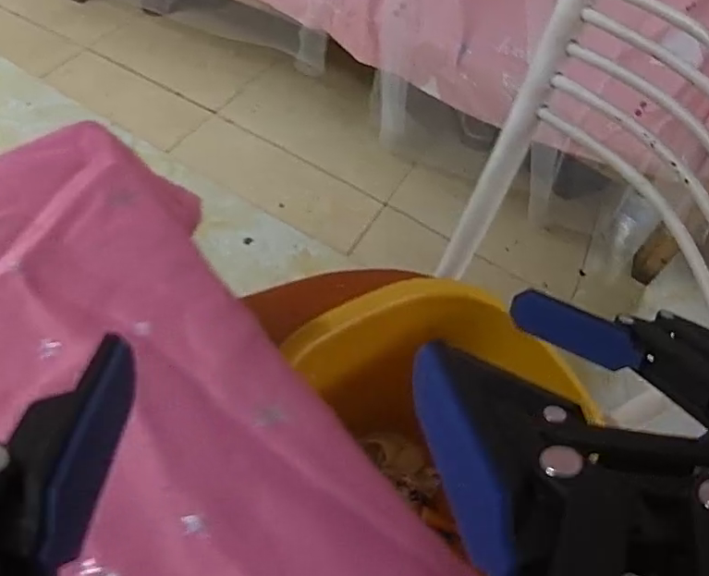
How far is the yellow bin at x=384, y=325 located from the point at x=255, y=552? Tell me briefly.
About 24.0 cm apart.
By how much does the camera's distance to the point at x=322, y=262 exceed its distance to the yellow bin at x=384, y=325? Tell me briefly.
The point at x=322, y=262 sits 80.5 cm further back.
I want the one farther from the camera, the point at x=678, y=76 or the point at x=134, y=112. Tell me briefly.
I'd go with the point at x=134, y=112.
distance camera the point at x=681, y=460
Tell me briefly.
About 13.1 cm from the camera.
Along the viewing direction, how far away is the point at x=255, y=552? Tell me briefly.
The point at x=255, y=552 sits about 19.1 cm away.
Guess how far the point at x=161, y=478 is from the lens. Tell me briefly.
19.9 cm, roughly.
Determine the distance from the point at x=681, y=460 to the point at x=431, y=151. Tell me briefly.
Estimated: 138.2 cm.
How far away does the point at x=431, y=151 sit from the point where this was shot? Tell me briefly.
It's 144.9 cm away.
